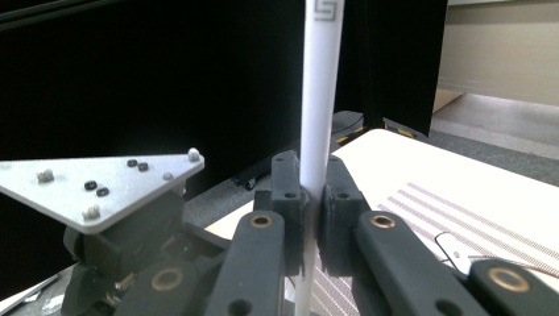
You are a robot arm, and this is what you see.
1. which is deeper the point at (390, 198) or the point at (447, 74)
the point at (447, 74)
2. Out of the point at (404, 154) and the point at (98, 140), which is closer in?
the point at (404, 154)
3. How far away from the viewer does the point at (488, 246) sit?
337 mm
